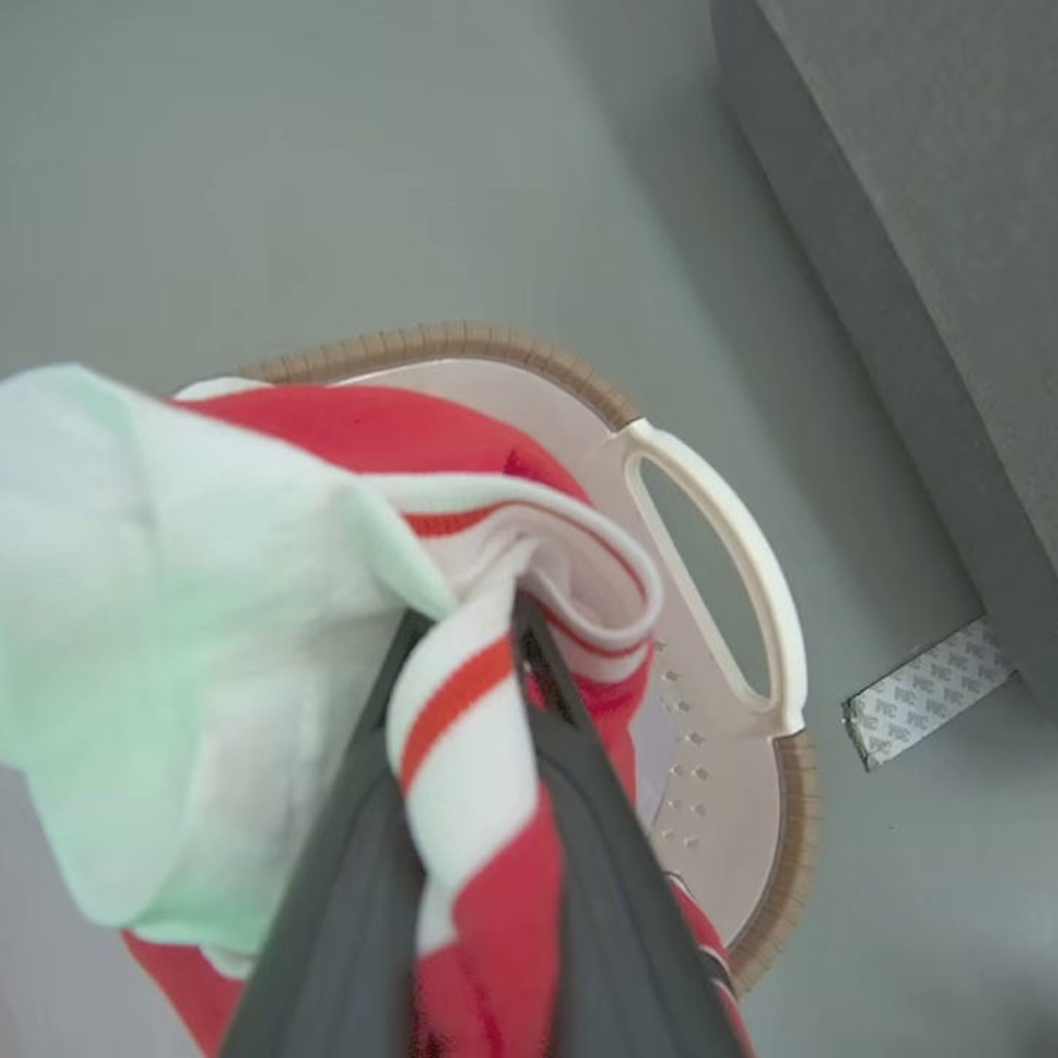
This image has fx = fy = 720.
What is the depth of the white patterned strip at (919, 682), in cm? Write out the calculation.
Actual size: about 4.5 cm
Opposite edges: (905, 661), (946, 723)
Size in pixels = sqrt((946 - 905)^2 + (723 - 661)^2) = 74 px
Distance from the camera = focal length * actual size / size in pixels = 720 * 4.5 / 74 = 43.8 cm
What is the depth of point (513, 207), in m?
0.438
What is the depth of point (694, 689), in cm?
27.1
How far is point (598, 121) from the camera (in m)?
0.463
